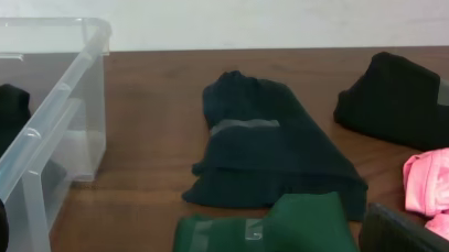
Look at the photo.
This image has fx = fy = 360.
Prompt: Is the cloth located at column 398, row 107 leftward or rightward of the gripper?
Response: right

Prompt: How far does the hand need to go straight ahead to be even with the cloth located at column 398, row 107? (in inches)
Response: approximately 11.0 in

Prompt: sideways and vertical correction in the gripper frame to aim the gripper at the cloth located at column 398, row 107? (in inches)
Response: right: 9.2 in; down: 3.9 in

